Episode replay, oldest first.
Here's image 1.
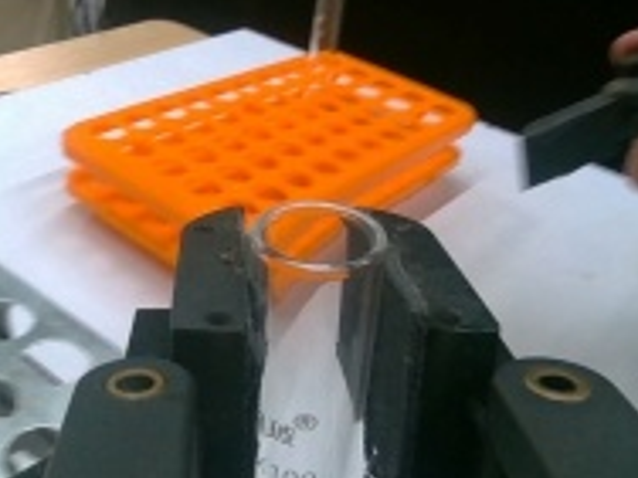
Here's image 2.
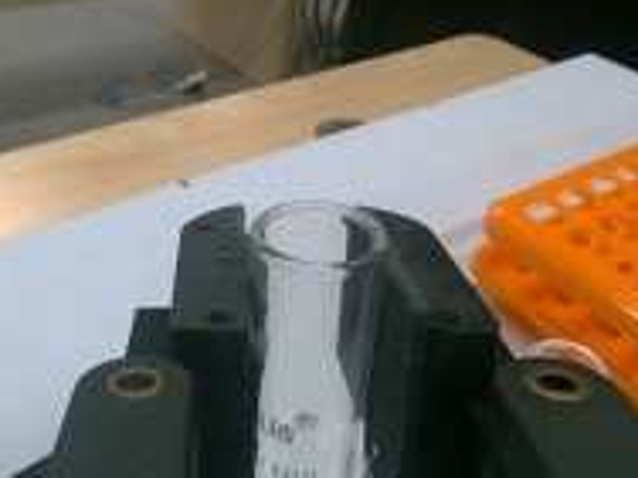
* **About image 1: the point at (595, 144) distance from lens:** 29.6 centimeters
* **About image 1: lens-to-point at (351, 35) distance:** 134.0 centimeters
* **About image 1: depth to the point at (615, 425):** 7.0 centimeters
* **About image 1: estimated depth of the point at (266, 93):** 45.0 centimeters
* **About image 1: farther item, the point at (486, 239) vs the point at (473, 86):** The point at (473, 86)
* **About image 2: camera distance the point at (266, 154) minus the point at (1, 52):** -151.8 centimeters
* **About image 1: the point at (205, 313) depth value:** 8.2 centimeters
